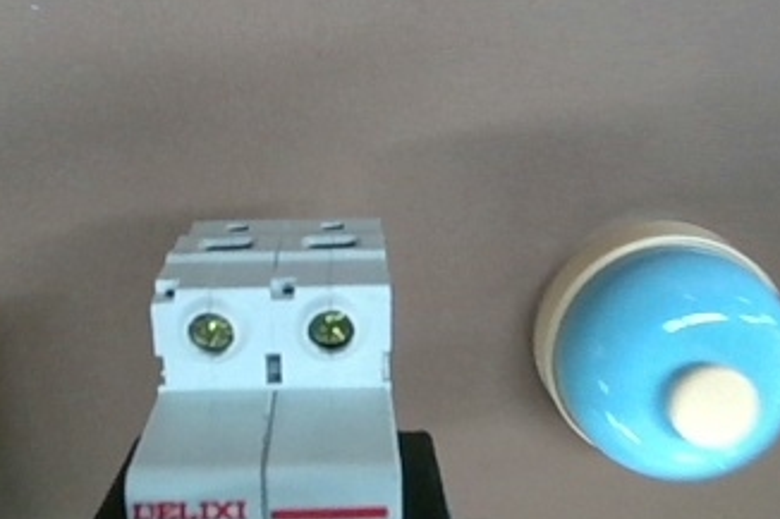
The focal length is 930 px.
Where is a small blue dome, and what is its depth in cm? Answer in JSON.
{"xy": [668, 347], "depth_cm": 21.1}
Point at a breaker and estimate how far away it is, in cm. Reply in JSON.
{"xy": [276, 465], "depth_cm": 11.8}
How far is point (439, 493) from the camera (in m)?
0.137
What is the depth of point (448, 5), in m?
0.232
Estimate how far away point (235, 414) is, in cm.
12.9
